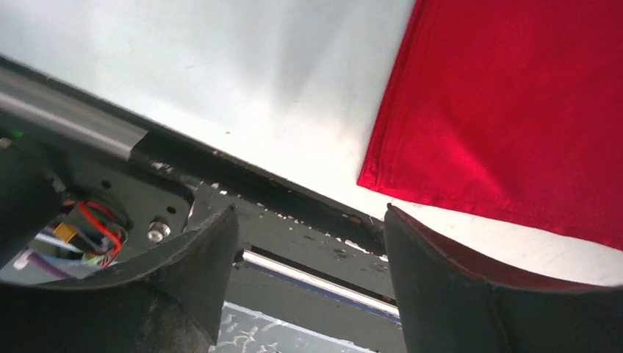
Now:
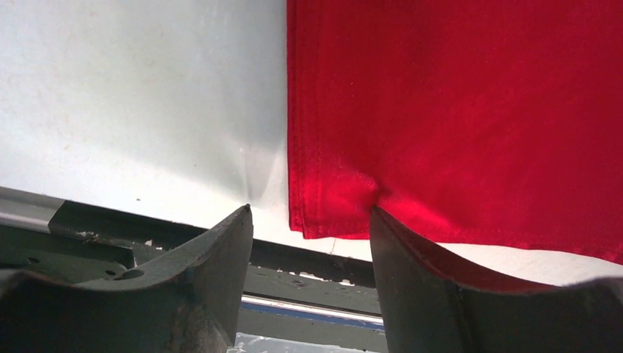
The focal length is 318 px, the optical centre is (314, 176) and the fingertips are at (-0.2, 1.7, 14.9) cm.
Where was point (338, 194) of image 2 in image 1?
[416, 145]
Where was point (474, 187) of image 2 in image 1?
[531, 156]
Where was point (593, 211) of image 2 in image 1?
out of view
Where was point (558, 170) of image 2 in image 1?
[604, 149]
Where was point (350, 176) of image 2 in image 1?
[432, 127]
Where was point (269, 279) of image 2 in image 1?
[314, 244]
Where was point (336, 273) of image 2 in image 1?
[377, 247]
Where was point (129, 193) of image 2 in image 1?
[223, 125]
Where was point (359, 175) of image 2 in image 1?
[441, 126]
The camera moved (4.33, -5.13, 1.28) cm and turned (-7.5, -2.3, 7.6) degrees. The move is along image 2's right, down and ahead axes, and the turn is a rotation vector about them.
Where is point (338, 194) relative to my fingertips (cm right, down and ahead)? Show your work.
Same point in image 1: (416, 145)
Lens distortion: small
With the camera's turn undone = (416, 145) rotated by (7.5, 2.3, -7.6) degrees = (425, 87)
Shift in y = 87 − 194 = -107 px
Pixels from centre = 87 − 176 = -89 px
Depth = (focal length × move down − pixels from centre × move ahead) ÷ shift = (318 × (-5.13) − (-89) × 1.28) ÷ (-107) = (-1631.34 − (-113.92)) ÷ (-107) = -1517.42 ÷ (-107) = 14.2 cm
Right of the camera = (x − centre x) × depth ÷ focal length = (338 − 314) × 14.2 ÷ 318 = 1.1 cm
Down from the camera = (y − centre y) × depth ÷ focal length = (194 − 176) × 14.2 ÷ 318 = 0.8 cm
From the fingertips = (right, down, depth) − fingertips = (1.1, 0.8, 14.2) − (-0.2, 1.7, 14.9) = (1.3, -0.9, -0.7) cm
If I closed now, would that point be between the fingertips? maybe
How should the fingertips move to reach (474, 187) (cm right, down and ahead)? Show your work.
Same point in image 1: (531, 156)
Lens distortion: small
With the camera's turn undone = (531, 156) rotated by (7.5, 2.3, -7.6) degrees = (548, 81)
Shift in y = 81 − 187 = -106 px
Pixels from centre = 81 − 176 = -95 px
Depth = (focal length × move down − pixels from centre × move ahead) ÷ shift = (318 × (-5.13) − (-95) × 1.28) ÷ (-106) = (-1631.34 − (-121.6)) ÷ (-106) = -1509.74 ÷ (-106) = 14.2 cm
Right of the camera = (x − centre x) × depth ÷ focal length = (474 − 314) × 14.2 ÷ 318 = 7.1 cm
Down from the camera = (y − centre y) × depth ÷ focal length = (187 − 176) × 14.2 ÷ 318 = 0.5 cm
From the fingertips = (right, down, depth) − fingertips = (7.1, 0.5, 14.2) − (-0.2, 1.7, 14.9) = (7.3, -1.2, -0.7) cm
If I closed now, would that point be between the fingertips? no
